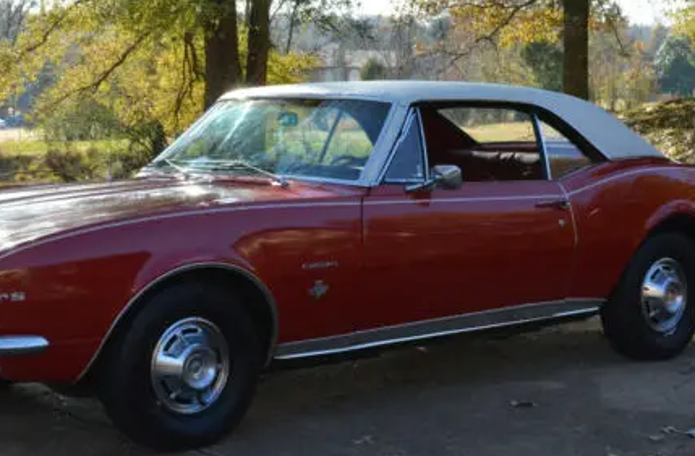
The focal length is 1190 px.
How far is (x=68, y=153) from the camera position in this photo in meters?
31.9

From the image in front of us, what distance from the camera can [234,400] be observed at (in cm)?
533

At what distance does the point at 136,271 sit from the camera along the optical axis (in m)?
4.88

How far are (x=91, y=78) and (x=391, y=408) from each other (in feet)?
69.6

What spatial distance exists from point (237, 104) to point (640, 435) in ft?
9.20

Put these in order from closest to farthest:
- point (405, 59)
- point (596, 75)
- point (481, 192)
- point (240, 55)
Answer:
point (481, 192) → point (240, 55) → point (405, 59) → point (596, 75)

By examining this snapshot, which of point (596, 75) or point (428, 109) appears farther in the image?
point (596, 75)

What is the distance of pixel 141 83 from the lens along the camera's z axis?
90.2 feet

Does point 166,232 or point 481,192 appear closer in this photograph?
point 166,232

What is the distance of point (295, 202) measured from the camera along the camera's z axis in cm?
553

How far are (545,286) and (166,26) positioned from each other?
1541cm

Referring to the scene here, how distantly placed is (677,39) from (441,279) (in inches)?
2722

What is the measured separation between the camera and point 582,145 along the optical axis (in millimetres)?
7198

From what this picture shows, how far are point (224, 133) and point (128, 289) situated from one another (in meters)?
1.83

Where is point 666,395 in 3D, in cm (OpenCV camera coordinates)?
(170, 89, 648)

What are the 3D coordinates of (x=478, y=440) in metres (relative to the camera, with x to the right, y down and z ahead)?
(0.61, 0.98, 5.58)

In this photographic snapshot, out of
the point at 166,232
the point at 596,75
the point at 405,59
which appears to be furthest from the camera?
the point at 596,75

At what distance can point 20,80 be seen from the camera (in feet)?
81.8

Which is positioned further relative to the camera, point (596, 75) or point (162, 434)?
point (596, 75)

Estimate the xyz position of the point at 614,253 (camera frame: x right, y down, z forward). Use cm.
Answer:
(155, 15, 701)

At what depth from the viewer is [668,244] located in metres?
7.32

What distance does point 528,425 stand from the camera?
5836mm

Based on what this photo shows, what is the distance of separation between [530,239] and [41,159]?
3173cm
